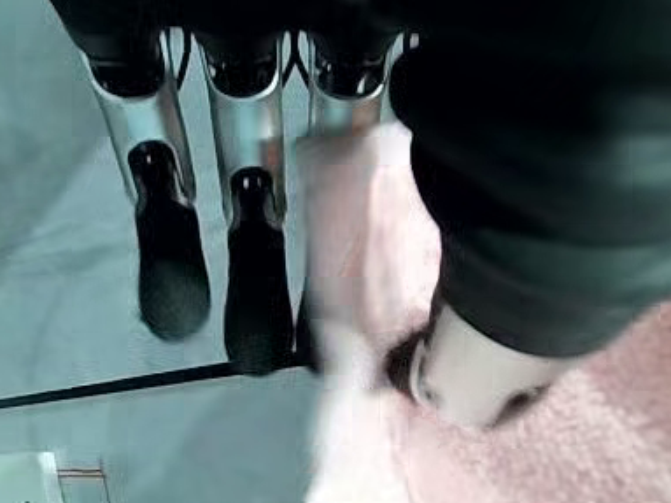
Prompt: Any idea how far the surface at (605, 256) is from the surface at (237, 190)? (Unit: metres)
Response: 0.100 metres

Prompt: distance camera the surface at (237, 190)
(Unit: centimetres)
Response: Looks like 14.8 centimetres.

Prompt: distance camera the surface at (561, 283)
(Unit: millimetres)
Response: Estimated at 76 millimetres.

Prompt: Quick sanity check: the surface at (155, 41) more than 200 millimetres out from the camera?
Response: No.

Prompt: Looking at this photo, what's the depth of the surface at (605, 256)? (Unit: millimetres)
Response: It's about 70 millimetres away.

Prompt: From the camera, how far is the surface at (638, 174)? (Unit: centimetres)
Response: Looks like 5.7 centimetres.

